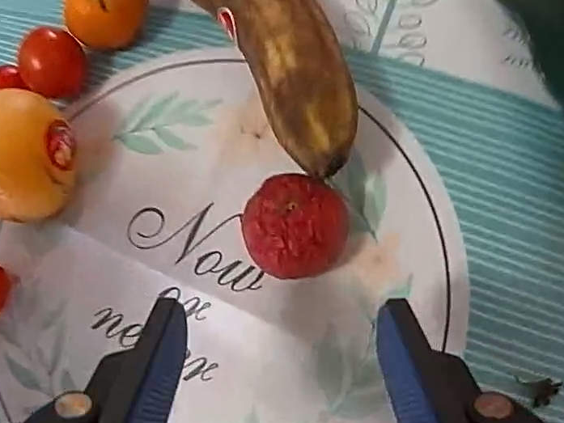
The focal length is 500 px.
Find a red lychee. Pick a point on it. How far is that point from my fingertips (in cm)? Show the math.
Where the fingertips would meet: at (285, 317), depth ≈ 12.9 cm
Red lychee: at (296, 226), depth ≈ 14.8 cm
Forward = object depth − fingertip depth = 14.8 − 12.9 = 1.9 cm
Right of the fingertips ≈ 0.3 cm
Down from the fingertips ≈ -2.3 cm
Distance = √(forward² + right² + down²) = √(1.9² + 0.3² + (-2.3)²) = 3.0 cm
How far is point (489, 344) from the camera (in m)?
0.15
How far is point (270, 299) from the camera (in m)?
0.17
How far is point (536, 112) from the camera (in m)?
0.17
